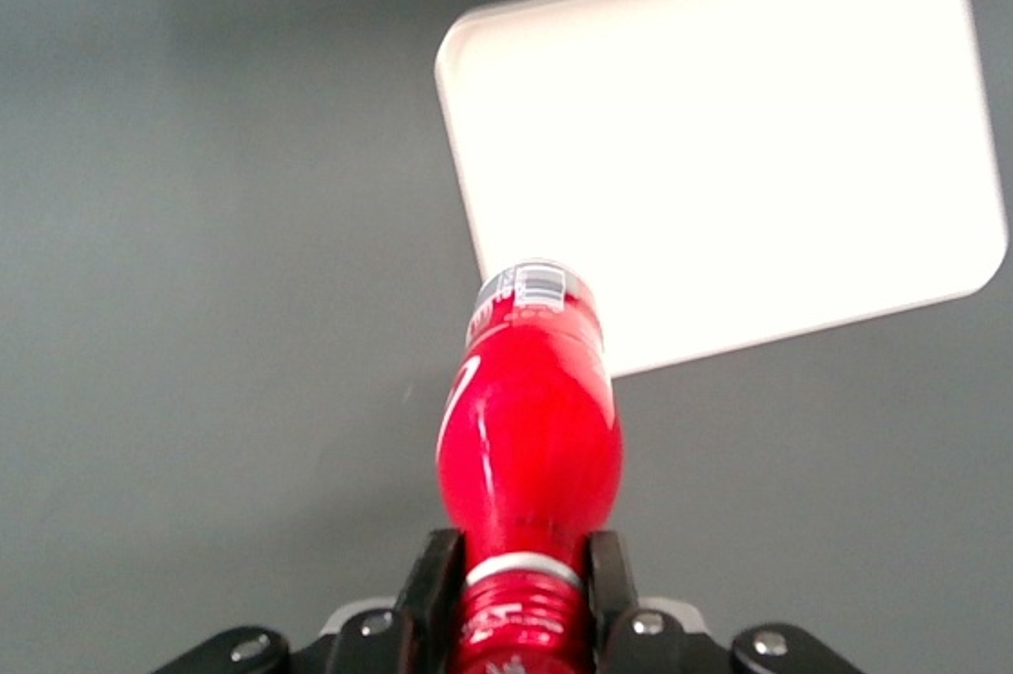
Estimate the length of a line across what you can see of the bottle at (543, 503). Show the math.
Physical span ≈ 4.1 cm
Opposite edges: (444, 503), (613, 503)
Span in the image = 613 - 444 = 169 px
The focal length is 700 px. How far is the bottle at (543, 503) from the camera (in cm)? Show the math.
Depth = focal length · physical span / span in the image = 700 · 4.1 / 169 = 17.0 cm
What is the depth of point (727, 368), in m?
0.516
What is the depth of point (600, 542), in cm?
14.1
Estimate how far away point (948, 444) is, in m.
0.532
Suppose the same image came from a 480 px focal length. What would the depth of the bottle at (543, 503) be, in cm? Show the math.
Depth = focal length · physical span / span in the image = 480 · 4.1 / 169 = 11.6 cm
